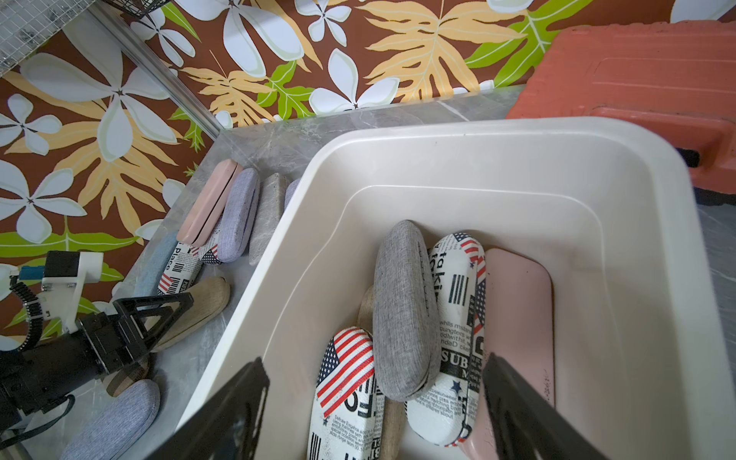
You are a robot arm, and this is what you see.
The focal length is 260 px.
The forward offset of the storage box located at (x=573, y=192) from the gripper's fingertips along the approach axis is 10.6 centimetres.
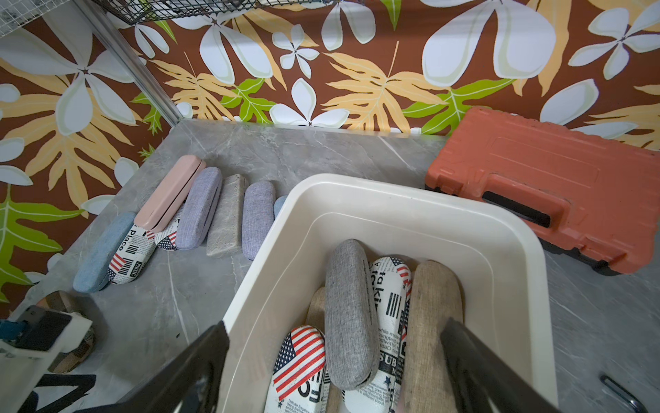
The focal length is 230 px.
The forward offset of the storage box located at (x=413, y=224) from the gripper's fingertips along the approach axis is 15.4 centimetres.
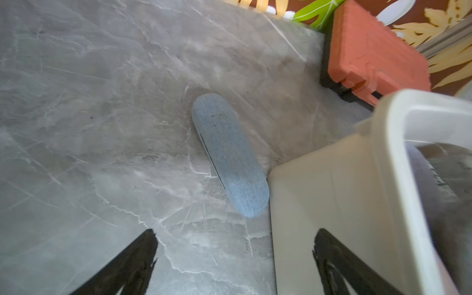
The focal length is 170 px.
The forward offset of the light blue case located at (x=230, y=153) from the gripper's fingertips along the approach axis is 12.0 centimetres.
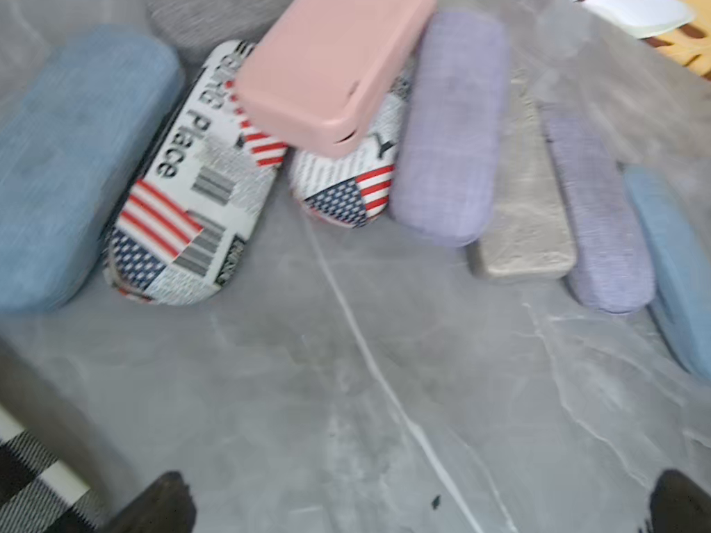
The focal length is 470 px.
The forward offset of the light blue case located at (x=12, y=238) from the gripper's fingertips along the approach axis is 11.6 centimetres.
